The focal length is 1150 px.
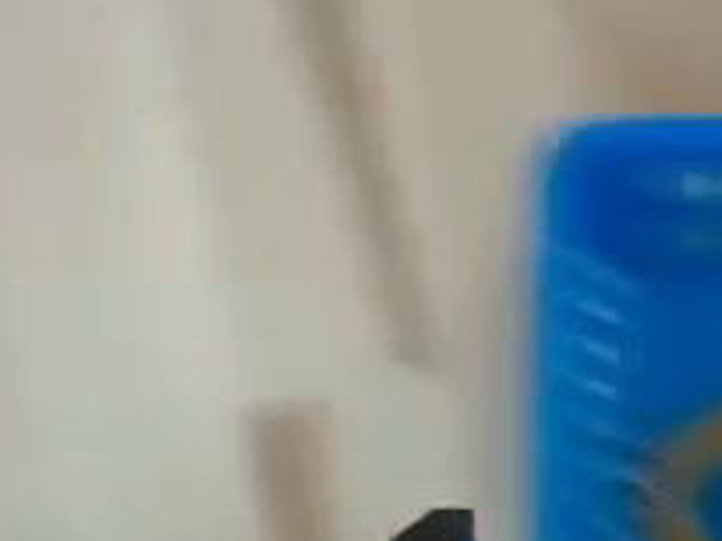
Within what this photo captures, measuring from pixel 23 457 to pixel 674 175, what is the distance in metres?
0.16

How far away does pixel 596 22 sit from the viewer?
245 mm

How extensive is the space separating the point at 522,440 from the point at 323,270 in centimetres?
5.7

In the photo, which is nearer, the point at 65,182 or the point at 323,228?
the point at 323,228

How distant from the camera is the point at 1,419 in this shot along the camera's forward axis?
10.71 inches

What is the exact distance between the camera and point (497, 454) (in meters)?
0.24

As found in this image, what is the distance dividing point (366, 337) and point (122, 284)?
0.190ft

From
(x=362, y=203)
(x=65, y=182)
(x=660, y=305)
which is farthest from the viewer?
(x=65, y=182)

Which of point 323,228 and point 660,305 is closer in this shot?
point 660,305

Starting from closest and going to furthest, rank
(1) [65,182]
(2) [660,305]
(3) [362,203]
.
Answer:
(2) [660,305] < (3) [362,203] < (1) [65,182]

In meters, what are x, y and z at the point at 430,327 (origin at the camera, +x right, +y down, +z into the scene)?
(0.015, 0.012, 0.245)

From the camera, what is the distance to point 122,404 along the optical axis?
264 millimetres

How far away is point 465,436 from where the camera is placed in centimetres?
23.9

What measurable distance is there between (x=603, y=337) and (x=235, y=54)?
0.11m

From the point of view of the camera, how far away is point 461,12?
25.5cm

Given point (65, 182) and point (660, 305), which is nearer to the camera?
point (660, 305)

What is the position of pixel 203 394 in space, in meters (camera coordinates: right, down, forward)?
(-0.033, 0.027, 0.258)

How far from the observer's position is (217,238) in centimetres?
26.3

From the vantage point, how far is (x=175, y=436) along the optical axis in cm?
25.9

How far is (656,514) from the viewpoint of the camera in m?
0.22

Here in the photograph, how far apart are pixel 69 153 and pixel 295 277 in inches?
2.45

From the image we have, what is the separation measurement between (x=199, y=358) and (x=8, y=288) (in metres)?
0.05

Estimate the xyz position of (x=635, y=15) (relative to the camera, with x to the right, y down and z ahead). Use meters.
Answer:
(0.059, -0.054, 0.243)
